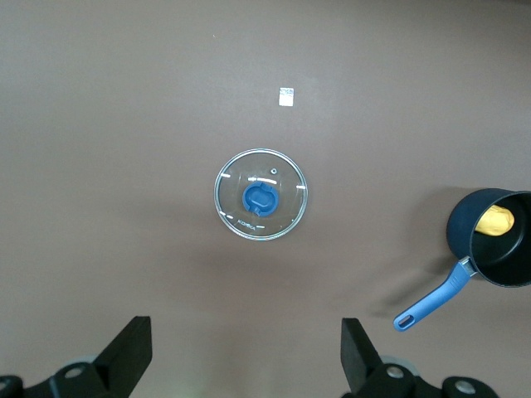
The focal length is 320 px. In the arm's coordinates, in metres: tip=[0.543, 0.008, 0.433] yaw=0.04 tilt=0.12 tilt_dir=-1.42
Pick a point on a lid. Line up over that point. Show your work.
Lid: at (260, 194)
Where the gripper would land: (258, 191)
Error right in the picture ≈ 0.003 m
Error up in the picture ≈ -0.004 m
Picture right, in the arm's axes = (cos(yaw), sin(yaw)) = (cos(0.04), sin(0.04)) = (0.999, 0.040)
Picture up, in the arm's axes = (-sin(yaw), cos(yaw)) = (-0.040, 0.999)
Move = error right * picture right + error up * picture up = 0.003 * (0.999, 0.040) + (-0.004) * (-0.040, 0.999) = (0.003, -0.004) m
Target = tip + move = (0.543, 0.008) + (0.003, -0.004) = (0.546, 0.004) m
Length of the move = sqrt(0.003^2 + (-0.004)^2) = 0.005 m
Lined up before the move (within 0.02 m)? 0.005 < 0.02, so yes
